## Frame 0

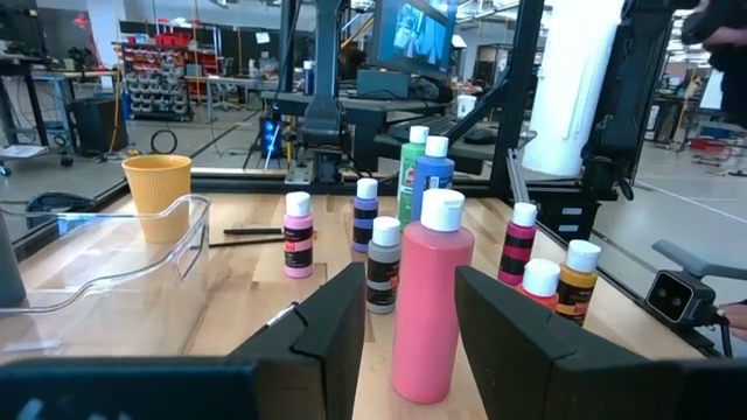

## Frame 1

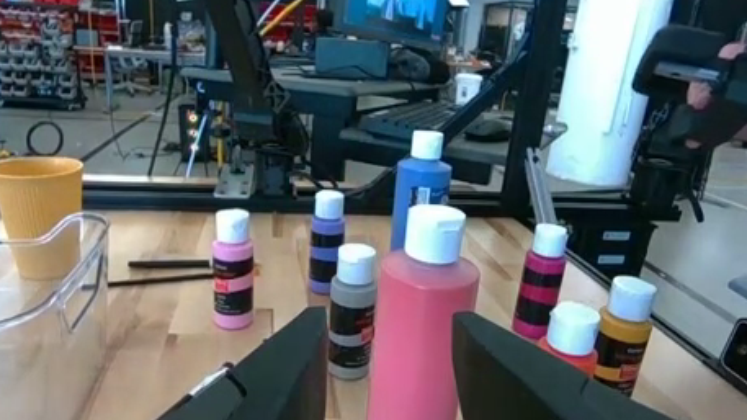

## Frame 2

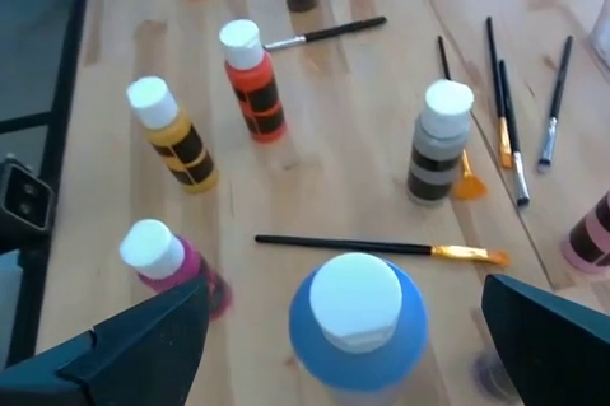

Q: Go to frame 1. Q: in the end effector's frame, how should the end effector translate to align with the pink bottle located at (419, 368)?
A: Translate 3 centimeters to the right and 10 centimeters down.
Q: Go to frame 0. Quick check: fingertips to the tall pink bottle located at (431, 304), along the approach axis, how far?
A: Something like 14 centimeters.
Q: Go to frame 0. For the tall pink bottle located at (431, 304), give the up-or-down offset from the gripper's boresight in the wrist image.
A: Go 10 centimeters down.
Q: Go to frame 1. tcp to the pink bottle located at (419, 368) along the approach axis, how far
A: Roughly 14 centimeters ahead of the tips.
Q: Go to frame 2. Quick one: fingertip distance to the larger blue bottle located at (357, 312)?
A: 1 centimeter in a straight line.
